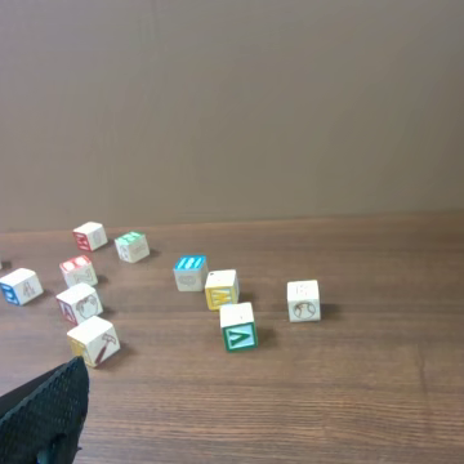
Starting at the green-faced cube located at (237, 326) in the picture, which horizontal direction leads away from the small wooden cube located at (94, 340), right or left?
right
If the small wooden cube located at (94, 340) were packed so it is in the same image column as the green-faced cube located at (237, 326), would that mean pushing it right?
yes
